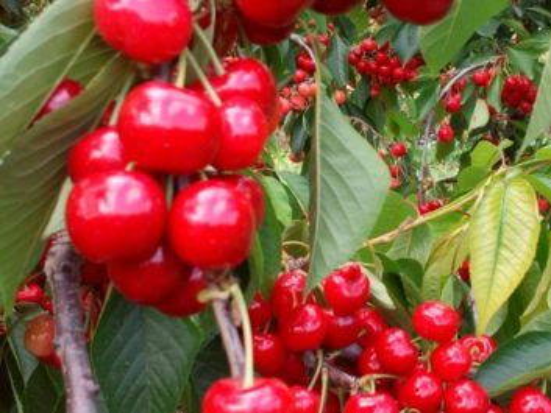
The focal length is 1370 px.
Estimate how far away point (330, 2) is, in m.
0.359
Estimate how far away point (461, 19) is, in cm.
51.0
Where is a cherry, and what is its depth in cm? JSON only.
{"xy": [116, 215], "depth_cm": 30.6}
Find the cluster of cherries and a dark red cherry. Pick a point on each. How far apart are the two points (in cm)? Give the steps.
Cluster of cherries: pixel (383, 66), depth ~ 185.4 cm
Dark red cherry: pixel (169, 128), depth ~ 30.8 cm
Difference in the image plane ~ 18.5 cm
Depth difference = 185.4 - 30.8 = 154.6 cm
Distance = sqrt(difference in the image plane**2 + depth difference**2) = sqrt(18.5**2 + 154.6**2) = 155.7 cm
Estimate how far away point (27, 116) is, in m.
0.334
